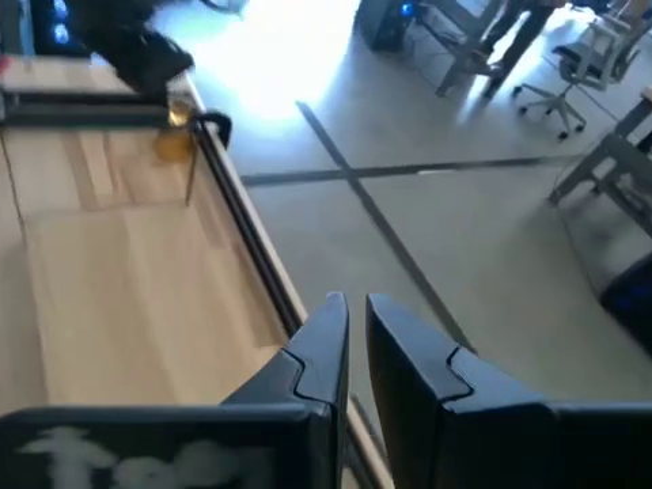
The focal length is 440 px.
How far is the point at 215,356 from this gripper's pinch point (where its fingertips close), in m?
0.424

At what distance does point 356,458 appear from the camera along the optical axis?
513mm

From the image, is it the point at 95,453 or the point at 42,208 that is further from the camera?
the point at 42,208

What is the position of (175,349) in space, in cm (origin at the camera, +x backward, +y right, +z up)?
(-48.5, -16.5, -11.6)

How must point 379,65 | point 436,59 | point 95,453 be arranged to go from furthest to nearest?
point 436,59 → point 379,65 → point 95,453

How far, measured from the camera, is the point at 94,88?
0.775 m

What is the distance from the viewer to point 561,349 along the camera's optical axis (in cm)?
203.3

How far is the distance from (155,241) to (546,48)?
4.343 meters

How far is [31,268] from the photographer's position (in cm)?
49.2

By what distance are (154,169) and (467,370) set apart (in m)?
0.717

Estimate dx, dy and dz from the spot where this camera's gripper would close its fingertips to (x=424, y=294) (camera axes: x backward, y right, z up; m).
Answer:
(-1.841, 0.423, -0.200)

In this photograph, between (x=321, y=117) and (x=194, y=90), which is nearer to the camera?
(x=194, y=90)

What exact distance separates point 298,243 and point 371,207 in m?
0.523

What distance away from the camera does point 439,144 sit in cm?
288.1

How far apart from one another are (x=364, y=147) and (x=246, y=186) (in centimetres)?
86.3

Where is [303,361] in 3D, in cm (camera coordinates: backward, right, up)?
(-7.0, -0.4, -1.9)

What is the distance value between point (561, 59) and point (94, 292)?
4082 mm

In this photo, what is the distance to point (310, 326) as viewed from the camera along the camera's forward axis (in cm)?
8.5

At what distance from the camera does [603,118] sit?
13.306 feet

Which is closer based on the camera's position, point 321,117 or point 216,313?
point 216,313

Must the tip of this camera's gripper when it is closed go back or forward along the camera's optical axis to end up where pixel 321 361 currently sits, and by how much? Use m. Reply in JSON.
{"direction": "back", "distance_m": 0.039}

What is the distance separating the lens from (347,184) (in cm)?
225.9

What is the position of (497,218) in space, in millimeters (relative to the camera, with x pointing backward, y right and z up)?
(-2552, 993, 154)

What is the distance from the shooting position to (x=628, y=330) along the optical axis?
2.268 meters

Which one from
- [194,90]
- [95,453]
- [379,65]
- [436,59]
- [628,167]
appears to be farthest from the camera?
[436,59]

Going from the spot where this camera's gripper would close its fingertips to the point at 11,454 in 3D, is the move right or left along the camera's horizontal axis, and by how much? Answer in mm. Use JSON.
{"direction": "left", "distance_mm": 34}

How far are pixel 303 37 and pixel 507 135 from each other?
169.7 cm
